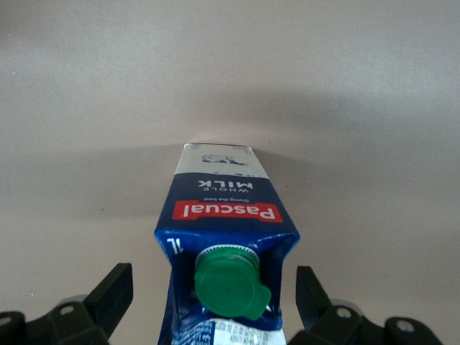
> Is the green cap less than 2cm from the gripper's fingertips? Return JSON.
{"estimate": false}
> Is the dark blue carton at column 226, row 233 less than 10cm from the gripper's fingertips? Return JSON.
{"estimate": true}
